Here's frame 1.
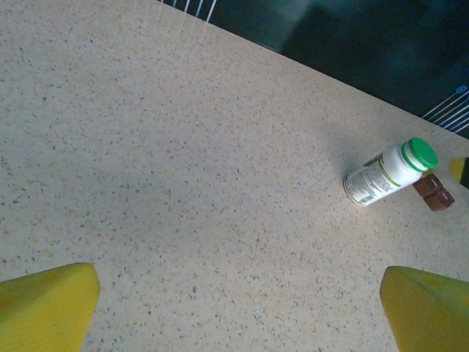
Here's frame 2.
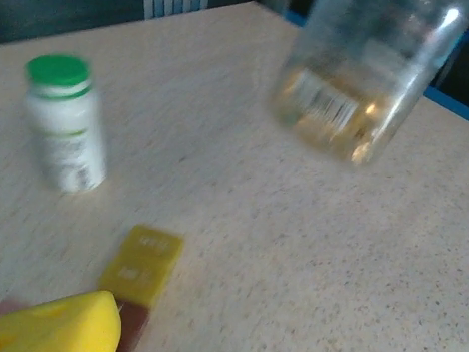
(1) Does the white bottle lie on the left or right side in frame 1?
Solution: Right.
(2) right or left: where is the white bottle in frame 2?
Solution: Left.
